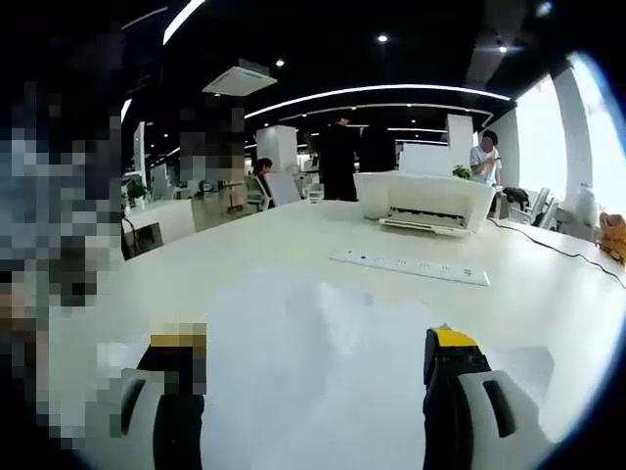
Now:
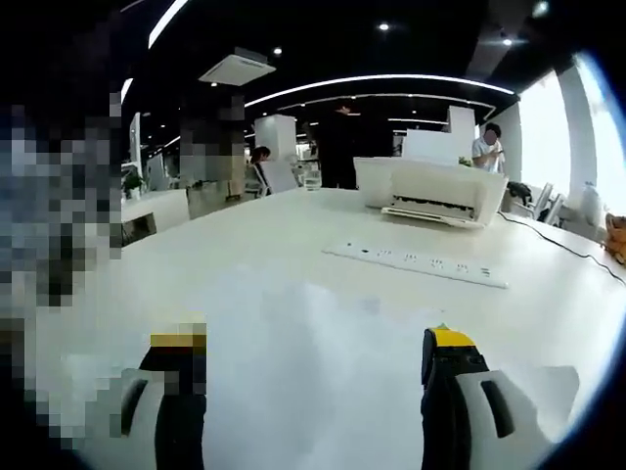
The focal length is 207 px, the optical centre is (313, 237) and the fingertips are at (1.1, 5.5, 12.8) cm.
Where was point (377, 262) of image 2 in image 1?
[374, 267]
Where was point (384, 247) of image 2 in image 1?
[382, 253]
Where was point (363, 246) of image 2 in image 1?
[362, 253]
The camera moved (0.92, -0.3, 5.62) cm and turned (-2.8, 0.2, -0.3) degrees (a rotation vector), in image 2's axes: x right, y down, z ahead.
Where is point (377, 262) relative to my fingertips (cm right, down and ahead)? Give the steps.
In image 1: (374, 267)
Lens distortion: small
Corrected for the turn = (374, 267) rotated by (2.8, -0.2, 0.3) degrees = (373, 257)
Shift in y = 257 - 262 = -5 px, too small to triangulate
Depth by eye ≈ 28.4 cm
Right of the camera ≈ 9.0 cm
Down from the camera ≈ 3.6 cm
From the fingertips = (right, down, depth) - fingertips = (9.0, 3.6, 28.4) - (1.1, 5.5, 12.8) = (7.9, -1.9, 15.6) cm
If I closed now, would that point be between the fingertips? no
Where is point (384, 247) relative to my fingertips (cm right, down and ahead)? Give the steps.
In image 1: (382, 253)
Lens distortion: small
Corrected for the turn = (382, 253) rotated by (2.8, -0.2, 0.3) degrees = (381, 243)
Shift in y = 243 - 247 = -4 px, too small to triangulate
Depth by eye ≈ 33.0 cm
Right of the camera ≈ 11.9 cm
Down from the camera ≈ 1.6 cm
From the fingertips = (right, down, depth) - fingertips = (11.9, 1.6, 33.0) - (1.1, 5.5, 12.8) = (10.8, -3.9, 20.2) cm
If I closed now, would that point be between the fingertips? no
